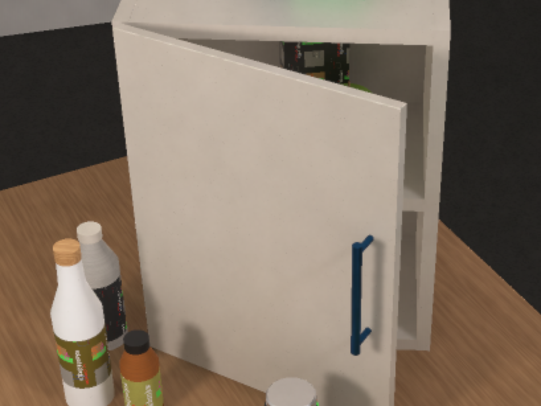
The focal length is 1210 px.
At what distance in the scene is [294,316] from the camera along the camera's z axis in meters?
1.407

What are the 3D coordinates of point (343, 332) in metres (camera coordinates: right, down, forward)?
(0.083, 0.148, 1.376)

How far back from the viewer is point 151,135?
1.381 metres

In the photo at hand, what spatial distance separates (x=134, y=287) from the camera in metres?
1.694

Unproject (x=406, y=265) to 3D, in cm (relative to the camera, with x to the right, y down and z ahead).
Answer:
(19.0, 8.7, 168.8)

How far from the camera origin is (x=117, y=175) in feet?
6.330

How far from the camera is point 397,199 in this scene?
1.233m

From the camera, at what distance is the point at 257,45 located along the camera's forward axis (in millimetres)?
1595

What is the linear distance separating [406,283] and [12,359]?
0.531 meters

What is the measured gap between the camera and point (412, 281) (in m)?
1.659

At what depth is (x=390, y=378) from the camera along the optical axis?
1.377m

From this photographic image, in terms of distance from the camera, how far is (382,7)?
4.449ft

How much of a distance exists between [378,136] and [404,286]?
1.596 feet

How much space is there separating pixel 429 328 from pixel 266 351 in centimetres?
22.4

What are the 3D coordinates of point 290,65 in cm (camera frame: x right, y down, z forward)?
(2.5, -17.2, 152.4)
